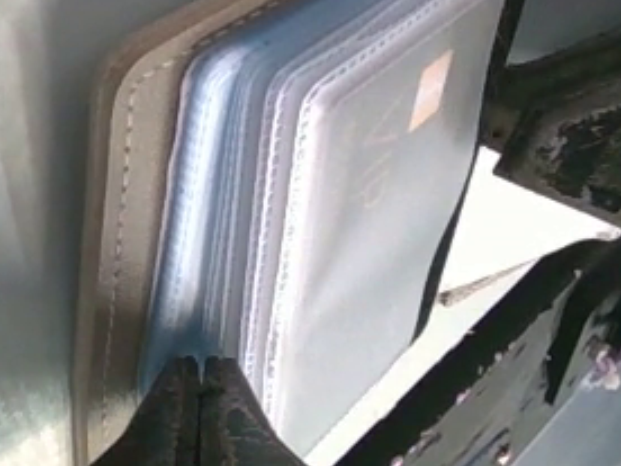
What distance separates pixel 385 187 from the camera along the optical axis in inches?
5.90

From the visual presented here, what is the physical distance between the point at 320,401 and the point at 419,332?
3.5 cm

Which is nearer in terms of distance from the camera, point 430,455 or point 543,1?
point 543,1

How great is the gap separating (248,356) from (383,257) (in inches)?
1.30

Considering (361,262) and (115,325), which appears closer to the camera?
(115,325)

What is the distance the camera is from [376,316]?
0.17m

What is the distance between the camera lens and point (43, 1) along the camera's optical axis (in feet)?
0.32

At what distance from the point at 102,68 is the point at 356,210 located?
0.05m

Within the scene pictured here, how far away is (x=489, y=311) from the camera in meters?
0.31

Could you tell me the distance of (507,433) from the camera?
37.6cm

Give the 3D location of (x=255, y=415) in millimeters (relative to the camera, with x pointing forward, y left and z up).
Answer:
(115, 7, -22)

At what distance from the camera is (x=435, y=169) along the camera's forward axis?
6.42 inches

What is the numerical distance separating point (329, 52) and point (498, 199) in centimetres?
9.9

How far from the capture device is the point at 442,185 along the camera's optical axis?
6.68 inches

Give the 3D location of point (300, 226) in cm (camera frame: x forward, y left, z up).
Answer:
(13.1, 0.2, 0.1)

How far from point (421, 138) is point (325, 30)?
0.04 meters

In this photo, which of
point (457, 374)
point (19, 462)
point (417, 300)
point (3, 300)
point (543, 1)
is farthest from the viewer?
point (457, 374)

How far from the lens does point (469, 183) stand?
0.18 metres

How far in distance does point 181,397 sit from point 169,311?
1.5 cm

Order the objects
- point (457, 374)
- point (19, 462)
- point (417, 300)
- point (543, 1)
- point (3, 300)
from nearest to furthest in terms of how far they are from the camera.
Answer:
1. point (3, 300)
2. point (19, 462)
3. point (543, 1)
4. point (417, 300)
5. point (457, 374)

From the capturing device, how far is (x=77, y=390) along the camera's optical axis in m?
0.14

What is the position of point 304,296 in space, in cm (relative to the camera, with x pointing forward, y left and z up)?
(14.3, 0.1, -0.9)
